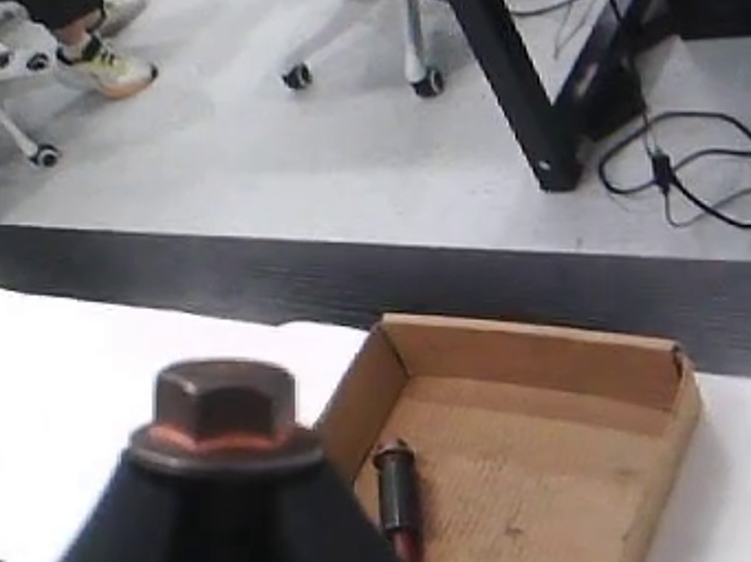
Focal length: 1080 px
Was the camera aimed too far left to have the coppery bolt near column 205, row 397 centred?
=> no
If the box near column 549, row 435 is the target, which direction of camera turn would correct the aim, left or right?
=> right
